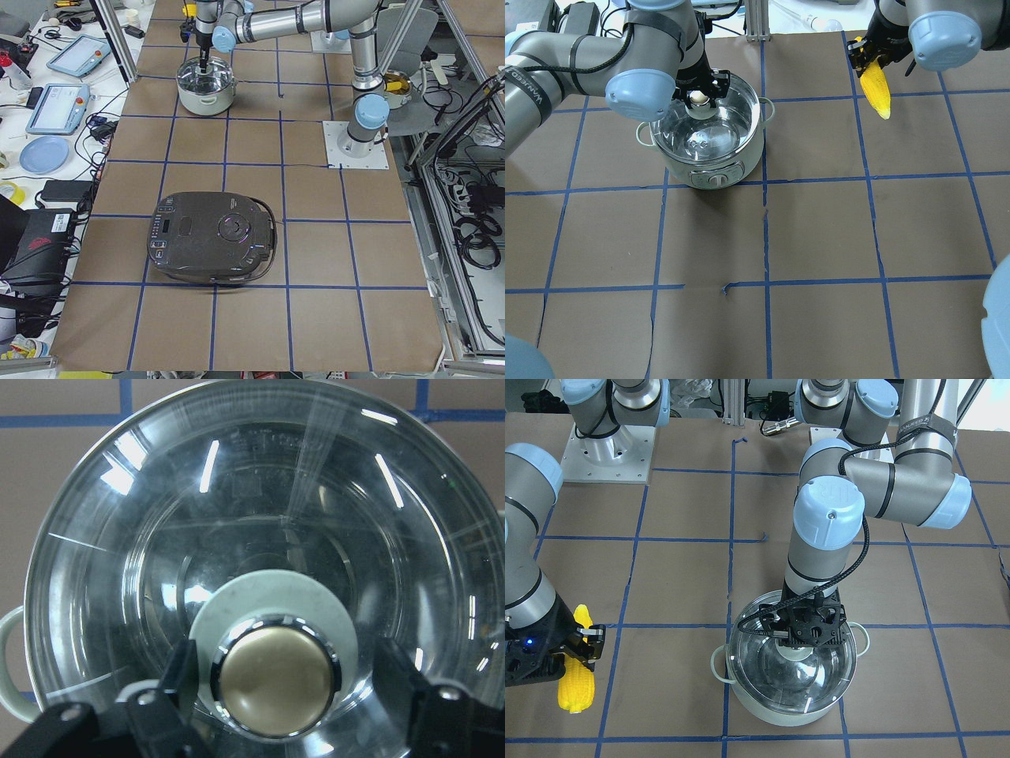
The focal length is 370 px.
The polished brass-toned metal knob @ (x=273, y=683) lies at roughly 13.0 cm from the camera.
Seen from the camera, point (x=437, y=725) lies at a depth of 9.2 cm.
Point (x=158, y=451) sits 18.0 cm from the camera.
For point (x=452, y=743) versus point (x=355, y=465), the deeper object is point (x=355, y=465).
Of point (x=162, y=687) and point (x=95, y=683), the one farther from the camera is point (x=95, y=683).
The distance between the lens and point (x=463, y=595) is 18.4 cm.
